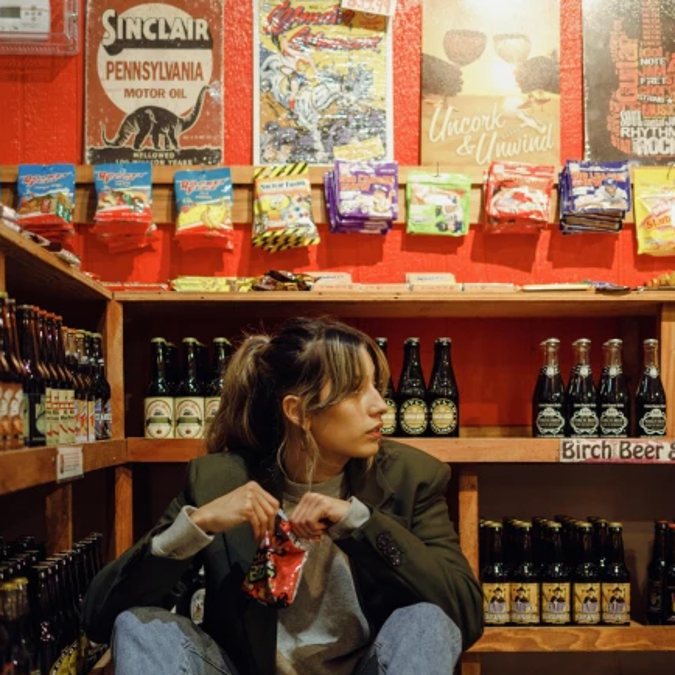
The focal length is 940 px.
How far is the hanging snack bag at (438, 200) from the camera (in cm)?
310.5
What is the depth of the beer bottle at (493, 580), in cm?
282.4
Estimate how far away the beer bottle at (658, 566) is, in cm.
292.2
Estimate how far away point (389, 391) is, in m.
2.904
